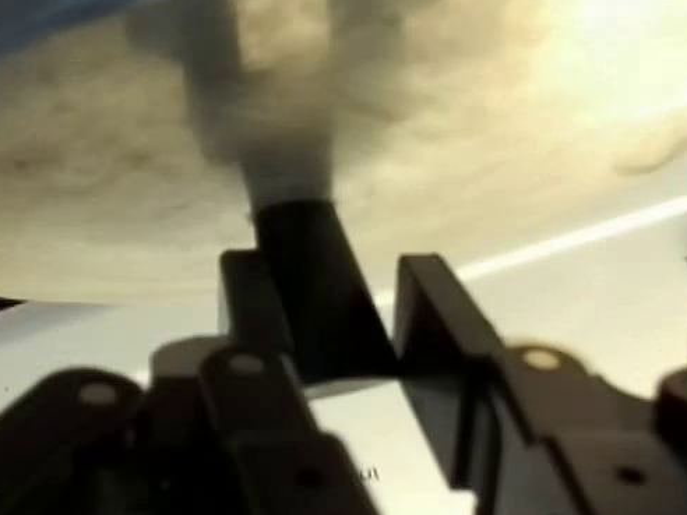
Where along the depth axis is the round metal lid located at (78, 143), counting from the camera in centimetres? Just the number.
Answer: 14.0
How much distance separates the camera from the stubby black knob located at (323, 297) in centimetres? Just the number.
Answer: 16.0
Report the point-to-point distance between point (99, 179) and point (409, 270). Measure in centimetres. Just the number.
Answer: 5.0
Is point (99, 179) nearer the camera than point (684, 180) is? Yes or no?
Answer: yes
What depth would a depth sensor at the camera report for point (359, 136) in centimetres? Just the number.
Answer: 15.6
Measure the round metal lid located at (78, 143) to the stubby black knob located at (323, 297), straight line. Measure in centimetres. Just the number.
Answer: 4.5
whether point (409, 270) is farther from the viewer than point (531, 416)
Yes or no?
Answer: yes
